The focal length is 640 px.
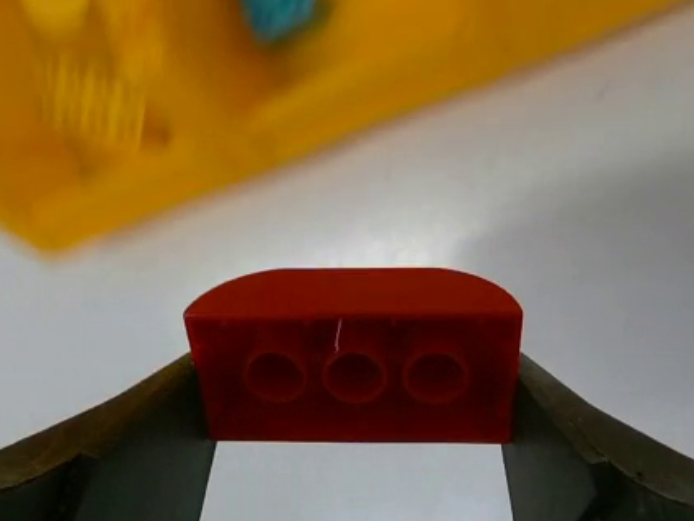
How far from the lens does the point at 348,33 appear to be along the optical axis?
285mm

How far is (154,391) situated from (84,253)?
259mm

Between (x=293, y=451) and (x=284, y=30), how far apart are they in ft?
0.648

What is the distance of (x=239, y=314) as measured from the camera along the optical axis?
0.124 meters

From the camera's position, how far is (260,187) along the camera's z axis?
310mm

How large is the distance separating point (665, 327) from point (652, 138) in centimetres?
7.7

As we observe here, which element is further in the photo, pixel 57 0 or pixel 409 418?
pixel 57 0

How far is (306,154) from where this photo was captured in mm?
279

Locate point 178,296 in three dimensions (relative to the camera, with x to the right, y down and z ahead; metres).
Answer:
(-0.085, 0.018, 0.331)

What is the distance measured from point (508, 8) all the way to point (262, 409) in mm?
163

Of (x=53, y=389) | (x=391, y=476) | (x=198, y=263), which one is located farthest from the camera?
(x=53, y=389)

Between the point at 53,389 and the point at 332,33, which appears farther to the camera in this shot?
the point at 53,389

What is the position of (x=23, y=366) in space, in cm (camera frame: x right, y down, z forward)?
(-18.4, 6.1, 37.1)

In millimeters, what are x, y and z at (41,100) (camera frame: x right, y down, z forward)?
(-150, -79, 326)

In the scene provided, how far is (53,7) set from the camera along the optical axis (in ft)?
0.992

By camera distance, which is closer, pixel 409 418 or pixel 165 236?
pixel 409 418

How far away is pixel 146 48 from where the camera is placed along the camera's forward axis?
23.4 cm

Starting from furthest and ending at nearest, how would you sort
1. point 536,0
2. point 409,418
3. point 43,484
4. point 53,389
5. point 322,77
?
point 53,389 → point 322,77 → point 536,0 → point 409,418 → point 43,484

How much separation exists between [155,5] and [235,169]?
2.87 inches

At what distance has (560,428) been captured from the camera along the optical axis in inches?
3.68

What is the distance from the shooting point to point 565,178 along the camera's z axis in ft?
0.860

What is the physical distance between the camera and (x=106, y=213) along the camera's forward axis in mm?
302

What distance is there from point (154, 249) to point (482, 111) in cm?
17.7
